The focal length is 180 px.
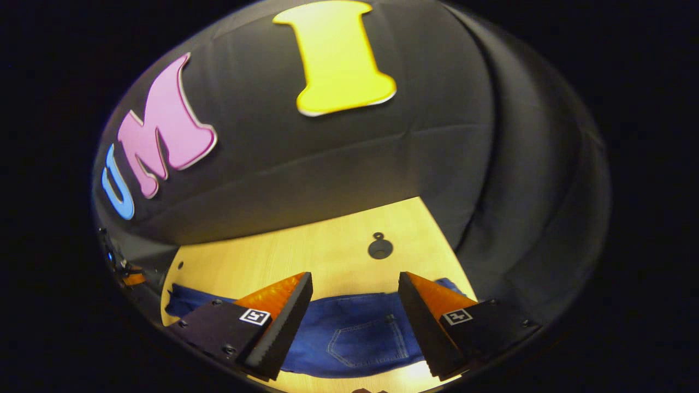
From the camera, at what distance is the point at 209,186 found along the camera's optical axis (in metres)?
0.295

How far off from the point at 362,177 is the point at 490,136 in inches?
14.62

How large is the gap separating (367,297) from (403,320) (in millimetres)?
83

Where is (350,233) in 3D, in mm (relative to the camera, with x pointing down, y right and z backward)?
(90, 1, -419)

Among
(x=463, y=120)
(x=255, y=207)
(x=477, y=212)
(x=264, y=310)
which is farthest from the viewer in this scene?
(x=477, y=212)

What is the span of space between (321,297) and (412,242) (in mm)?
233

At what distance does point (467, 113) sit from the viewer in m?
0.272

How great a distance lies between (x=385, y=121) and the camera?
0.280 meters

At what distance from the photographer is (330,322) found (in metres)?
0.235

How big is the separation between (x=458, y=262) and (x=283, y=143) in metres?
0.423

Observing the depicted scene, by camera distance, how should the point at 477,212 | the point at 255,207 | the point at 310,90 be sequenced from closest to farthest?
1. the point at 310,90
2. the point at 255,207
3. the point at 477,212

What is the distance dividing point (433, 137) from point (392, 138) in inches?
3.77

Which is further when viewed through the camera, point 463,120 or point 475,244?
point 475,244

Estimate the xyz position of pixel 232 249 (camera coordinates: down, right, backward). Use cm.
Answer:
(17.1, -36.7, -43.2)

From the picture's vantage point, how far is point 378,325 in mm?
214

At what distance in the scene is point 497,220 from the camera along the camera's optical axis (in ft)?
1.385

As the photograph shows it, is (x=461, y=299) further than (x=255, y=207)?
No

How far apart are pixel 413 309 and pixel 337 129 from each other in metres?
0.298

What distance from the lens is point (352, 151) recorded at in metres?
0.316

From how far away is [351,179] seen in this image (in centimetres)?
36.9

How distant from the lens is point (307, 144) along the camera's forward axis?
288 millimetres

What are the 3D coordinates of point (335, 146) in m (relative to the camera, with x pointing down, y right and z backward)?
(-0.113, -0.028, -0.302)

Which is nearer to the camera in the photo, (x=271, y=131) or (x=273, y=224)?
(x=271, y=131)
